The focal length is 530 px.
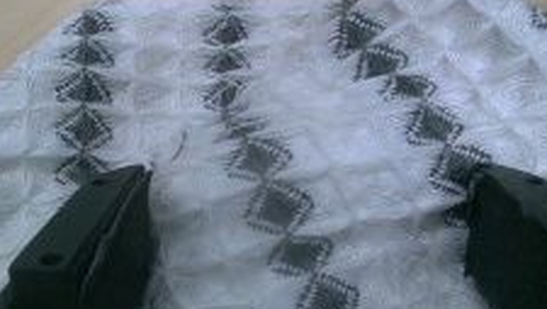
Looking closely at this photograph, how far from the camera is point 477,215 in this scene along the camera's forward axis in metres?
0.098

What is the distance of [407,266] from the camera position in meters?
0.097

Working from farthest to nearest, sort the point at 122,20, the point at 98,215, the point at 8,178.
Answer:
the point at 122,20, the point at 8,178, the point at 98,215

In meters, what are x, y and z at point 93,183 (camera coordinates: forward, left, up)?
(0.091, 0.031, -0.005)

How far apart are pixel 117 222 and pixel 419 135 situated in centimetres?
6.4

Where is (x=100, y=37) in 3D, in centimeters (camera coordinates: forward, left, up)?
(13.0, 4.3, 2.9)

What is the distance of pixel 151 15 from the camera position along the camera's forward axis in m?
0.139

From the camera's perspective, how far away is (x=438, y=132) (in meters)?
0.112

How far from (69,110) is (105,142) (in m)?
0.011

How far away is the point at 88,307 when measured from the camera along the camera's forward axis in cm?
6.9

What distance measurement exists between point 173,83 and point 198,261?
0.160 ft

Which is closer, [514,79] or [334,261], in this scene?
[334,261]

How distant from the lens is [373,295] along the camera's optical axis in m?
0.094

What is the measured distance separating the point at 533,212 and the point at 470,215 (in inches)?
0.73

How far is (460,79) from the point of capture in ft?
0.408

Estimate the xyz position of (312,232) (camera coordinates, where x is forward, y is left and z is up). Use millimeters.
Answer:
(97, -7, -14)

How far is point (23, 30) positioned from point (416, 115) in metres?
0.112

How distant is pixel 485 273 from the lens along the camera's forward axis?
9.4 cm

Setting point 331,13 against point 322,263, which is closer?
point 322,263

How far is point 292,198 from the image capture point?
0.099 meters

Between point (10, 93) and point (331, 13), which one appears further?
point (331, 13)

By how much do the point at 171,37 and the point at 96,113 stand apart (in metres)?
0.031

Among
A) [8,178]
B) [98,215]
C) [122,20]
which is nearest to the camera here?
[98,215]
